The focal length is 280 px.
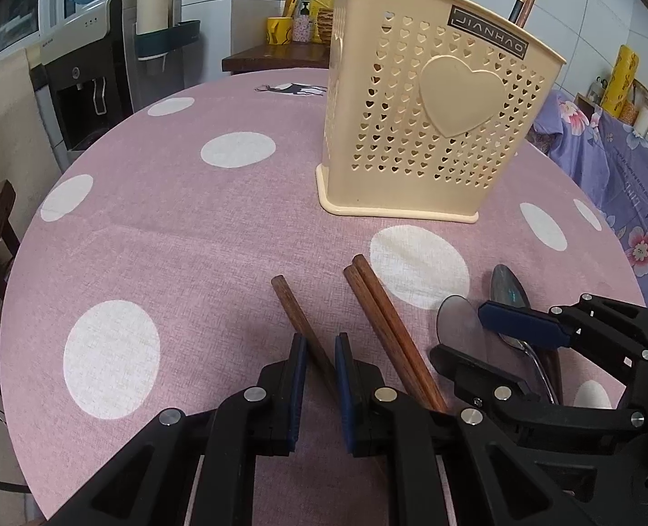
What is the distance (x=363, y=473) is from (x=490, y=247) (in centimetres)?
18.2

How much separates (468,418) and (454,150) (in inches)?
5.95

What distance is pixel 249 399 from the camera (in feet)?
0.242

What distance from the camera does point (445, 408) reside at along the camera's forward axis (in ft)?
0.368

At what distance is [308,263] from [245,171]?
0.105 m

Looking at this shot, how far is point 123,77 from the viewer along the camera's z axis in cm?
40.0

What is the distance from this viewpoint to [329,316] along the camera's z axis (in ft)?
0.464

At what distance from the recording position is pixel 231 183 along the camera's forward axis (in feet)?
0.658

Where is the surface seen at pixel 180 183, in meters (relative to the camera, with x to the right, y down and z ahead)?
(-0.114, -0.064, 0.196)

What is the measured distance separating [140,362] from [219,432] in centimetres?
8.4

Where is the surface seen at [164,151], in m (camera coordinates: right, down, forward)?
(-0.157, -0.111, 0.227)

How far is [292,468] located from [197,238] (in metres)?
0.141

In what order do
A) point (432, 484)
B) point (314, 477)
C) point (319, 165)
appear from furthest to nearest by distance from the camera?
point (319, 165)
point (314, 477)
point (432, 484)

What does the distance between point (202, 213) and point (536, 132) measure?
30.89 inches

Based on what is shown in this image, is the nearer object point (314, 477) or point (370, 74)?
point (314, 477)

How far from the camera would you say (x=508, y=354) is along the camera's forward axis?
0.134m

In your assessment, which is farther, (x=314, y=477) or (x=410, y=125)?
(x=410, y=125)

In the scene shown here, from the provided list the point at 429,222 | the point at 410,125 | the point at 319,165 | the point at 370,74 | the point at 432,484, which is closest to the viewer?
the point at 432,484

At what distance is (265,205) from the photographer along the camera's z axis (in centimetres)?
18.8

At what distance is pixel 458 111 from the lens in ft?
0.418

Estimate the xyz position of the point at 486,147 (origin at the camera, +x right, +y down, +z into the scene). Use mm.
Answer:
(107, -77, 150)

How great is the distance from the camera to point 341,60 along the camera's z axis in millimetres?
113

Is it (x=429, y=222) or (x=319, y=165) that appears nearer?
(x=429, y=222)
